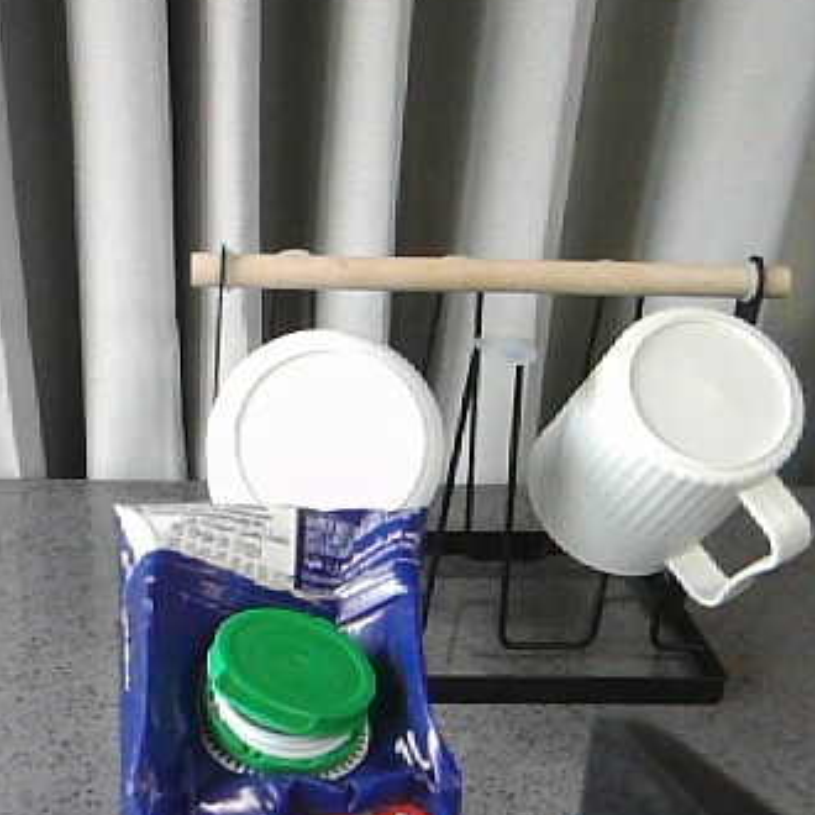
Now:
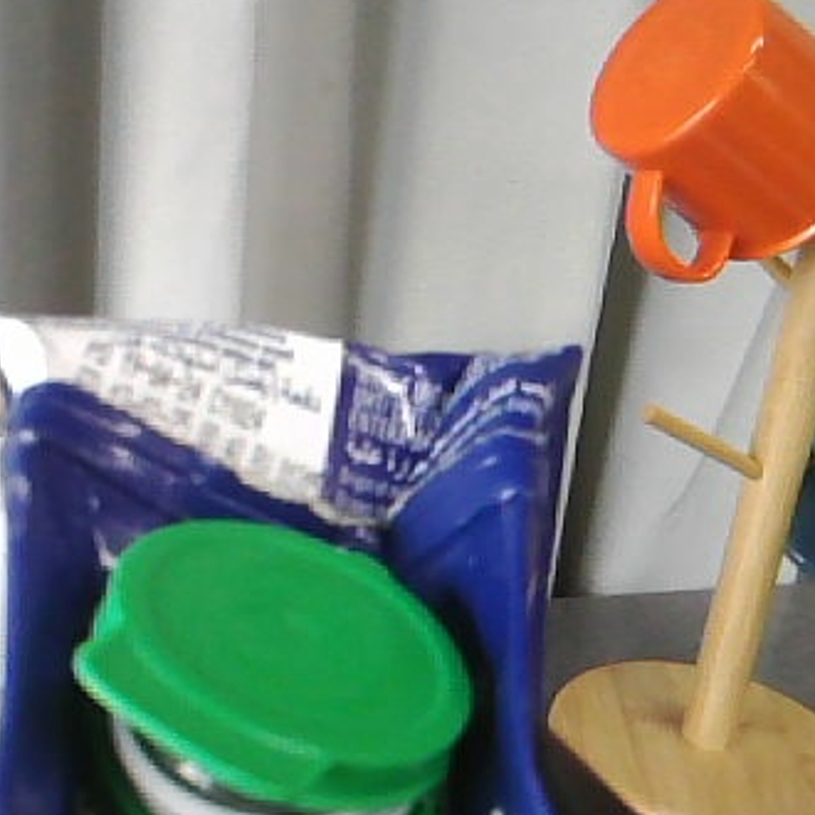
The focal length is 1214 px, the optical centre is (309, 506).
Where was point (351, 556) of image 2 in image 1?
moved
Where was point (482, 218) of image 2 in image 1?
out of view
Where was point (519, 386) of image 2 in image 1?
moved
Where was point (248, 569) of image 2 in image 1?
moved
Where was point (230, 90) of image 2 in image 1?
out of view
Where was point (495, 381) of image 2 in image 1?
moved
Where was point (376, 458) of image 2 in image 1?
moved
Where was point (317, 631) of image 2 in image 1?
moved
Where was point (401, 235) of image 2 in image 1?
out of view
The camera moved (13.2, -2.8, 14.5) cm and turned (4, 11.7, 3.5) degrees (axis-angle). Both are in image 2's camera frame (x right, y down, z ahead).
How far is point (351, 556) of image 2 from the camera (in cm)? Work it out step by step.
Same point in image 1: it moved, so can't triangulate
Depth ~ 10.8 cm
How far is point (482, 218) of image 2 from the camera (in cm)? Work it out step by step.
Same point in image 1: out of view, so can't triangulate
Depth ~ 55.5 cm
